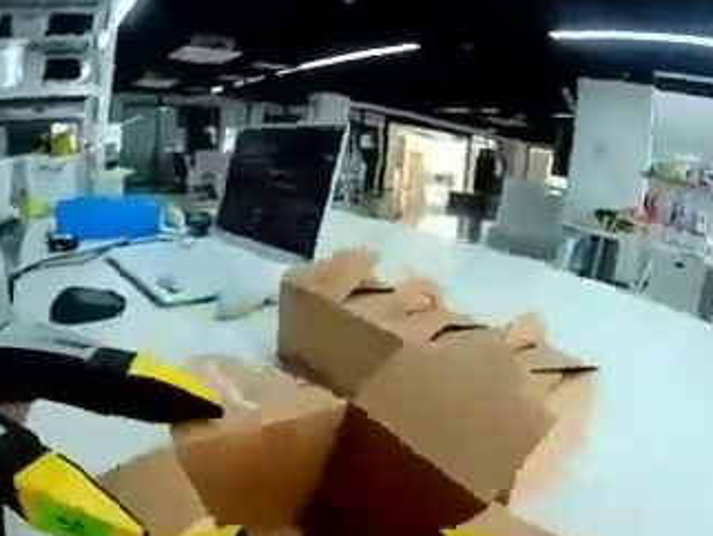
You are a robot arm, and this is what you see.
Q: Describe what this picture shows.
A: A black and yellow gripper reaches over a white desk with cardboard boxes, an open laptop and a black mouse in an office-like room.
Q: Measure how far the laptop @ (x=273, y=198) and the mouse @ (x=85, y=304) are from each other. Report lengths in m. Leave out the unit.
A: 0.401
Q: Does the mouse @ (x=85, y=304) or the point at (x=337, y=291) sit farther from the camera?
A: mouse @ (x=85, y=304)
Q: So how far away from us is the laptop @ (x=273, y=198) in this picture, in m? Leave out the unit.
A: 0.813
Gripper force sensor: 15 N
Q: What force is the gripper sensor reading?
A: The gripper force sensor reads 15 N.
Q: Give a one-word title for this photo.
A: Workspace
Q: Is the point at (x=457, y=246) at a shallower depth than the open box @ (x=366, y=479)? Yes or no?
A: no
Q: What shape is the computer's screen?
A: The screen is rectangular.
